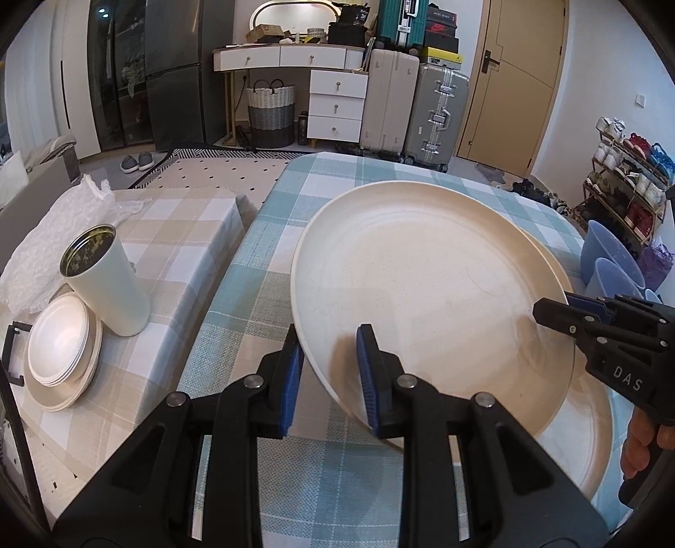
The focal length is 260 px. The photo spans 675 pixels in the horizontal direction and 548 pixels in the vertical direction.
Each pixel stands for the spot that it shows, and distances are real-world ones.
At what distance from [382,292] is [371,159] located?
0.42 metres

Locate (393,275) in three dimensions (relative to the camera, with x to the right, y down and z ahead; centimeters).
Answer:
(4.3, 0.9, 17.3)

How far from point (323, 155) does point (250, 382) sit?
50.1 centimetres

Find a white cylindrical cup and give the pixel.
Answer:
(106, 283)

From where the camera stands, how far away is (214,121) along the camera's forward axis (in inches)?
66.32

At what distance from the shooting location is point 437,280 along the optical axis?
6.85 inches

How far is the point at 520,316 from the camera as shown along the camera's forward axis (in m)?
0.16

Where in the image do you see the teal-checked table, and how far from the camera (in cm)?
(262,270), 26.4 cm

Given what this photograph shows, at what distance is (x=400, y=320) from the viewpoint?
0.15m

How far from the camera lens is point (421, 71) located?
125.7cm

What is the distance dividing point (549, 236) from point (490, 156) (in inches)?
90.27

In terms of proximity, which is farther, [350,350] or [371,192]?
[371,192]

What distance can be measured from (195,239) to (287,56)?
1.53 meters

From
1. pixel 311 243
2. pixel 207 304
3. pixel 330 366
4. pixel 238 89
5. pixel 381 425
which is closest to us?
pixel 381 425

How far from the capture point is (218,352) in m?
0.19

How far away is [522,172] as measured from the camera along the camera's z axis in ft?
6.90

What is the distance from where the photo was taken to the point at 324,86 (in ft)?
4.68

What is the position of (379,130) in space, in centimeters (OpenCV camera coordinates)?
(34.4, -93.5, 162.2)

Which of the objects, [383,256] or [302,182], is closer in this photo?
[383,256]
